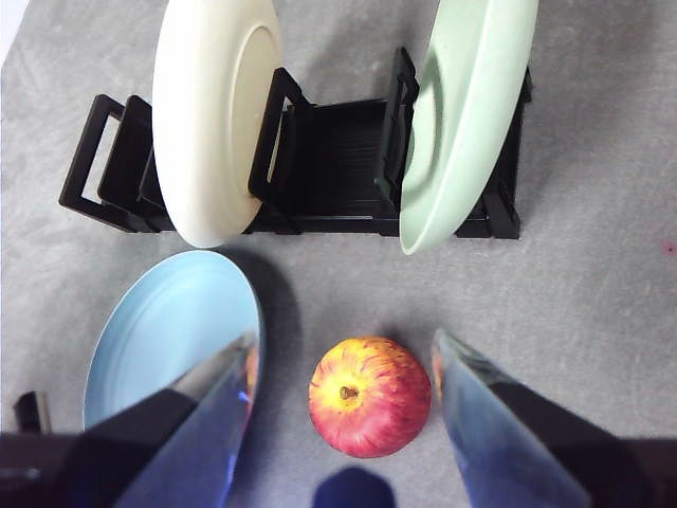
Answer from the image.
real distance the blue plate at x=170, y=329 to the apple at x=369, y=397	24.2 centimetres
straight-line distance the pale green plate at x=465, y=118 to the rack at x=329, y=170	23.1 centimetres
width across the apple	7.4 centimetres
